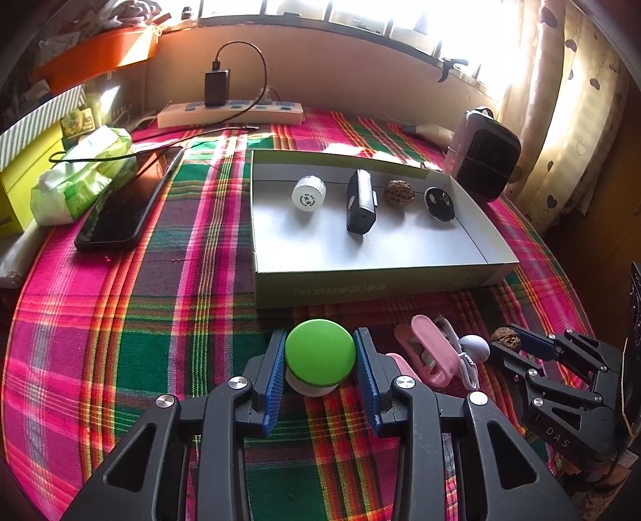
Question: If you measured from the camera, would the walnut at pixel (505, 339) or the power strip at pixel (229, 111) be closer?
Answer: the walnut

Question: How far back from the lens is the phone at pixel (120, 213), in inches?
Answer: about 6.3 in

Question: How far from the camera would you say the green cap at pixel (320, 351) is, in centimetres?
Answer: about 10.7 cm

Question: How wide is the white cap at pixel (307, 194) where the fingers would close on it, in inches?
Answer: about 1.0 in

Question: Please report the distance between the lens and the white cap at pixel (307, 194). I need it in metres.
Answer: about 0.196 m

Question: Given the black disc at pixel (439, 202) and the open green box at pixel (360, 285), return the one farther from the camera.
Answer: the black disc

